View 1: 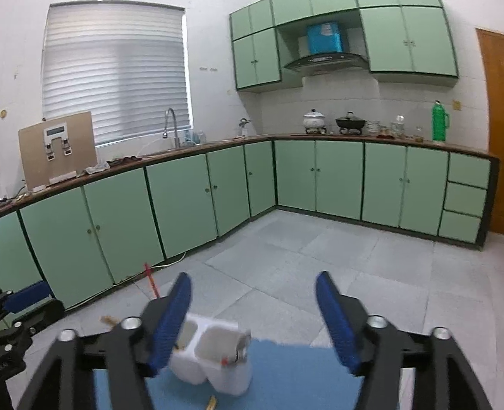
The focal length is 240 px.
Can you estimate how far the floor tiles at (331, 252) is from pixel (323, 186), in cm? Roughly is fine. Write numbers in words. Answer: Seventy-four centimetres.
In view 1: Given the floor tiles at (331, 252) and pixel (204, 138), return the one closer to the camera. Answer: The floor tiles at (331, 252).
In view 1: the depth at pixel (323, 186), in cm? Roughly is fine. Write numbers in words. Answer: Two hundred eighteen centimetres.
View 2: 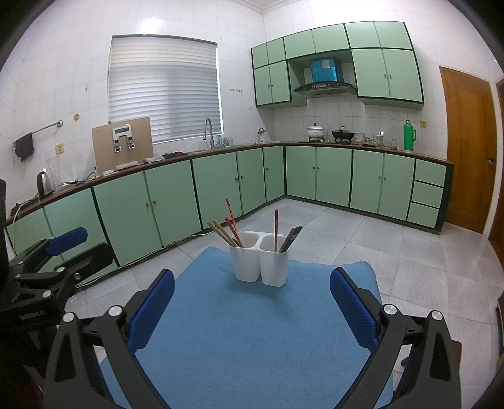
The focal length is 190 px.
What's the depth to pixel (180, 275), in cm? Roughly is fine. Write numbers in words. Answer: Fifty-four centimetres.
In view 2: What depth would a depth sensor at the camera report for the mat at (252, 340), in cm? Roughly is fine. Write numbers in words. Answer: Thirty-four centimetres.
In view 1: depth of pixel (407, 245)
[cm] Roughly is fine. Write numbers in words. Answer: One hundred fifty-eight centimetres.
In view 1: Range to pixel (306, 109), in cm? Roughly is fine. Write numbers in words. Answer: Two hundred fifty-nine centimetres.
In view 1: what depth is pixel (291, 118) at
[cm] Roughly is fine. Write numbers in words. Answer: Two hundred seventy-six centimetres.
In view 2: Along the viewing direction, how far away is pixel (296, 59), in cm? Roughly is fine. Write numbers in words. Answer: One hundred ninety-two centimetres.
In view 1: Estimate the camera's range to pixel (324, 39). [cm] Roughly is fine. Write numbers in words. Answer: One hundred eighty-seven centimetres.
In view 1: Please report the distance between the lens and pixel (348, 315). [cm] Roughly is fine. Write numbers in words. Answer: Nine centimetres.
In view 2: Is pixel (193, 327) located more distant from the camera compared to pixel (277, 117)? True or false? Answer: False.
